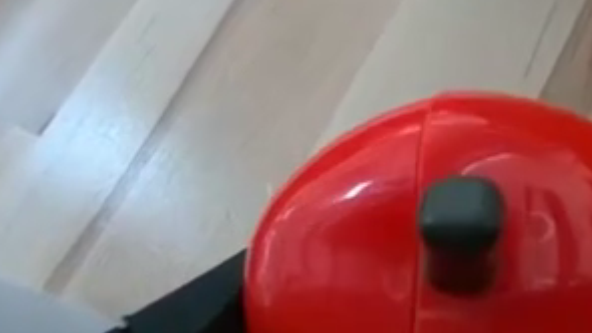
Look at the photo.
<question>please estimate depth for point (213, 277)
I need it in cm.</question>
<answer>9 cm</answer>
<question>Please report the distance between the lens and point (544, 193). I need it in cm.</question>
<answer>7 cm</answer>
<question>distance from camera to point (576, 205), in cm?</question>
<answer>7 cm</answer>
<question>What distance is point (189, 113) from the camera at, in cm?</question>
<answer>18 cm</answer>
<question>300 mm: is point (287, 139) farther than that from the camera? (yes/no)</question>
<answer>no</answer>
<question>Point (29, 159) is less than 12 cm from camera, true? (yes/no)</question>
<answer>no</answer>
